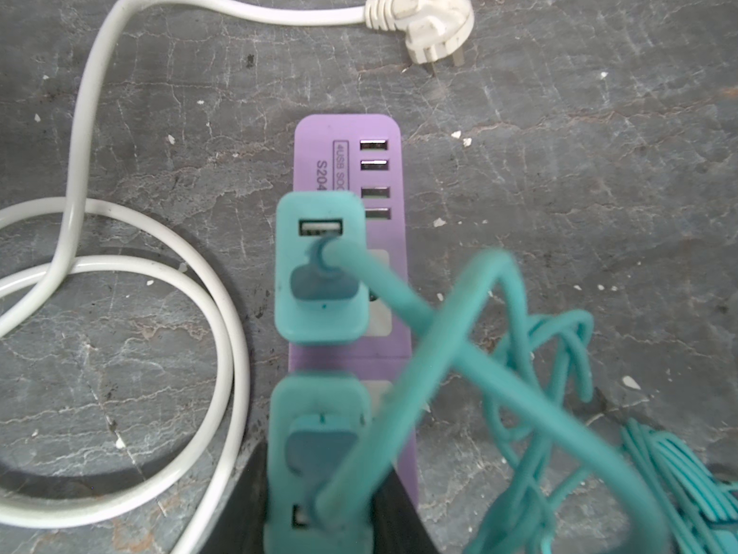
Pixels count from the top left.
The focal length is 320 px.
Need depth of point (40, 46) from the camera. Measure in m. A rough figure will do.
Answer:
0.16 meters
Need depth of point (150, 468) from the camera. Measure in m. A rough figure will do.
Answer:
0.13 meters
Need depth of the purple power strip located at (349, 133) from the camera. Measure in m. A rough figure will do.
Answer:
0.15 meters
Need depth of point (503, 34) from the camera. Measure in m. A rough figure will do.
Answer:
0.22 meters
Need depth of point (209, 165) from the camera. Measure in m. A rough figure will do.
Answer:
0.16 meters
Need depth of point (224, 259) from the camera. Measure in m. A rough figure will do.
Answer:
0.15 meters
